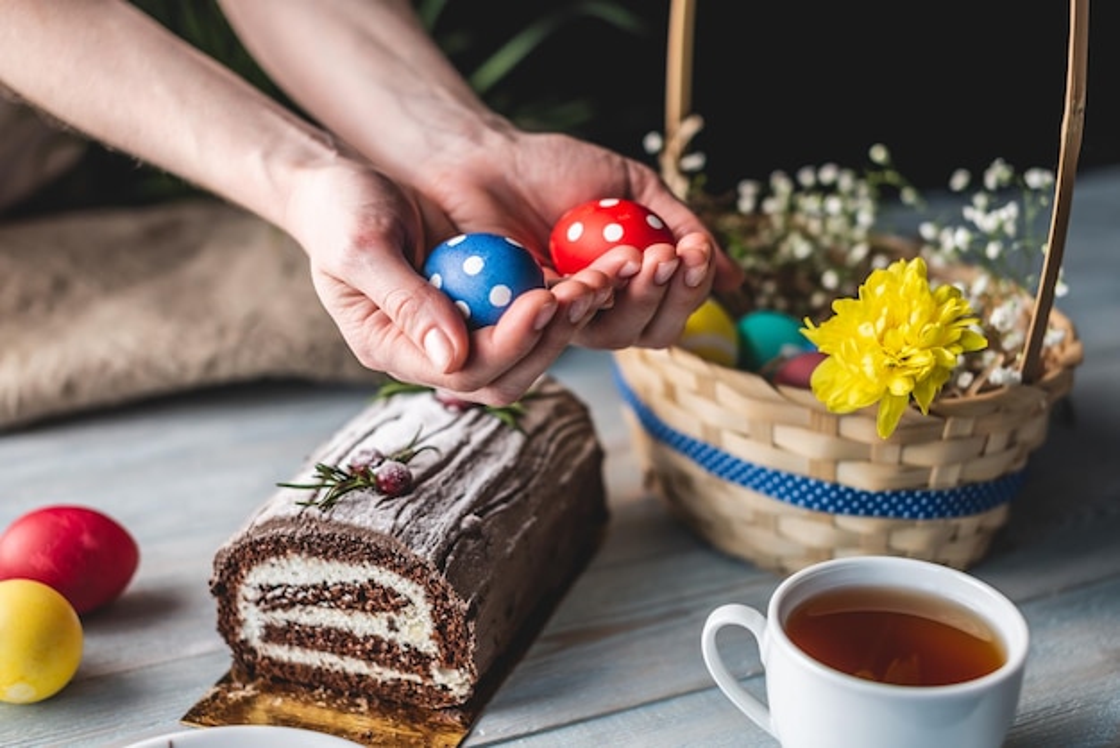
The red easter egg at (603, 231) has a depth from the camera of 92 centimeters.
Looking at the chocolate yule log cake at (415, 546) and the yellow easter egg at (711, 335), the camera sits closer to the chocolate yule log cake.
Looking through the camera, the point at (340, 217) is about 87 centimeters away.
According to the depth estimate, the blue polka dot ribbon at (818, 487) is 93 centimeters from the camera.
